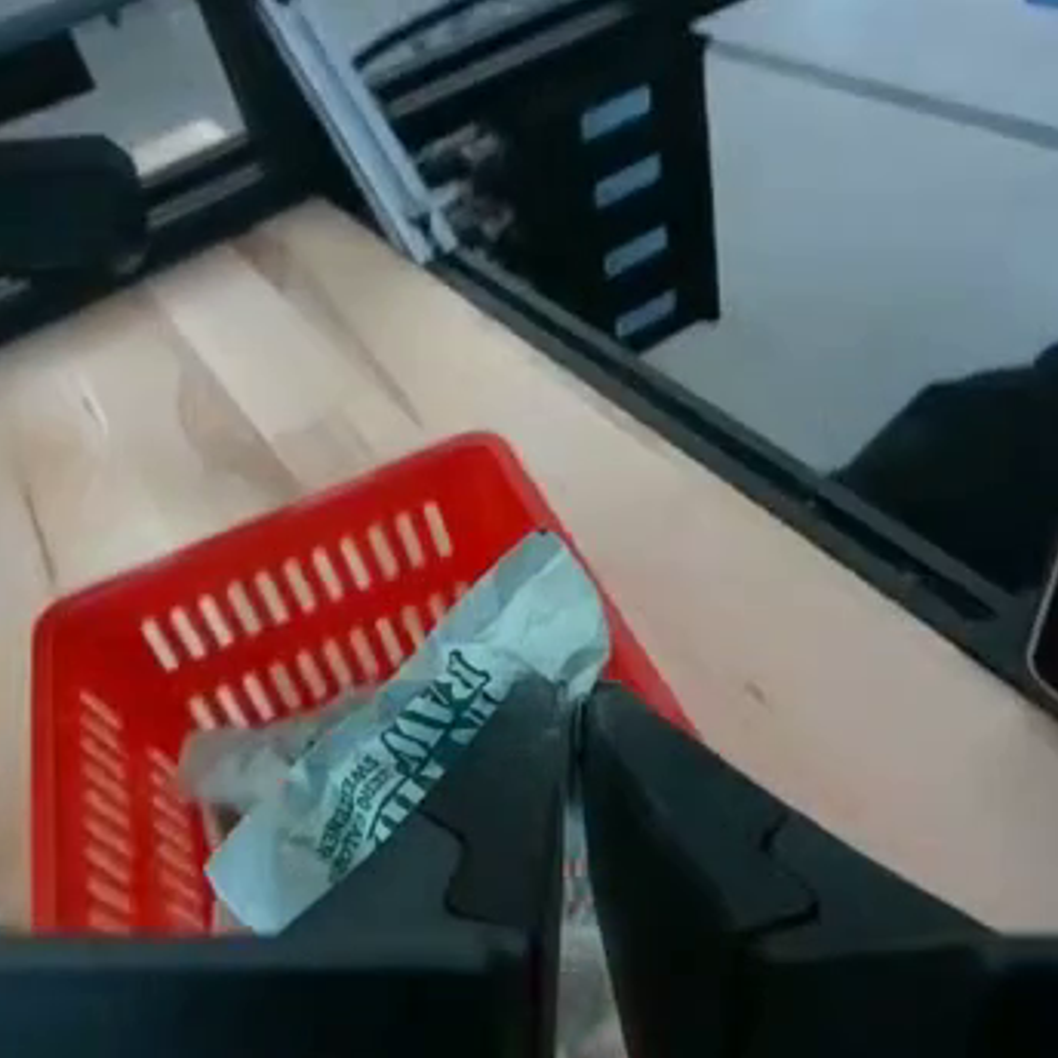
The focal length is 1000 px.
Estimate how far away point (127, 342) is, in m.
0.431
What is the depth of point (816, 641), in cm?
23.8
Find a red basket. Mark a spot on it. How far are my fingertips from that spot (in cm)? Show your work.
Where the fingertips would meet: at (574, 727), depth ≈ 11.0 cm
Red basket: at (284, 610), depth ≈ 23.5 cm
Ahead = object depth - fingertip depth = 23.5 - 11.0 = 12.5 cm
Right of the fingertips ≈ -5.7 cm
Down from the fingertips ≈ -0.5 cm
Distance = √(ahead² + right² + down²) = √(12.5² + (-5.7)² + (-0.5)²) = 13.7 cm
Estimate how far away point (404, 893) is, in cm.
6.2
